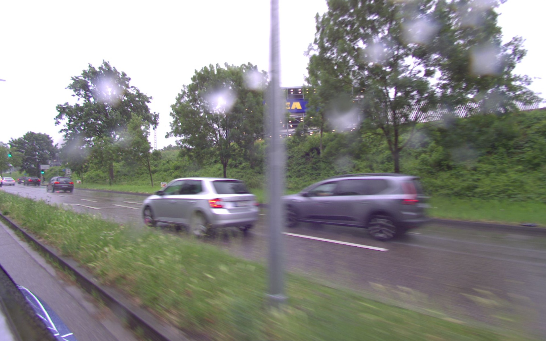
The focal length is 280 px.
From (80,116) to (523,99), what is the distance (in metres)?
57.4

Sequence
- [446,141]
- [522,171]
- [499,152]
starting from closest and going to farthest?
[522,171] < [499,152] < [446,141]

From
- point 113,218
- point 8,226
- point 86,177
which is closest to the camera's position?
point 8,226

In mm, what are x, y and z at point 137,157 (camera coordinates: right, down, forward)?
(-14961, -1328, 32369)

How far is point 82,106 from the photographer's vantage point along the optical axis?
48546 millimetres

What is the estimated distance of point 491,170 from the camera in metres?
17.2

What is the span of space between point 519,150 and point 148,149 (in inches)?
1275

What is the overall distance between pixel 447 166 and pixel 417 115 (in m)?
6.04

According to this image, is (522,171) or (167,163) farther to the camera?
(167,163)

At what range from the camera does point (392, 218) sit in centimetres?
676

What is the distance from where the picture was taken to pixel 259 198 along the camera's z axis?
6270 millimetres

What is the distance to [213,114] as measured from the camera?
941 inches

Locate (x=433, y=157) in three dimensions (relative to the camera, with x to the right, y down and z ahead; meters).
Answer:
(12.20, -0.86, 21.01)

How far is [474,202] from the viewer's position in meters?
5.93

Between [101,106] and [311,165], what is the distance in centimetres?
3871

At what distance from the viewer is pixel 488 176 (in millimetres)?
17047

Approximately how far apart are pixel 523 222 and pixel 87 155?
158 ft

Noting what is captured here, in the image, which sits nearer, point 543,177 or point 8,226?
point 8,226

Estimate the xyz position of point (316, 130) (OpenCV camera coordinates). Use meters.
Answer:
(4.61, -3.72, 27.38)

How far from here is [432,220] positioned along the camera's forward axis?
6.15 metres

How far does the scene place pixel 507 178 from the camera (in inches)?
610

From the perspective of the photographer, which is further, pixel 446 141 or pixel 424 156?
pixel 446 141

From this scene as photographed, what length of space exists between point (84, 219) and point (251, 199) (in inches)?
197
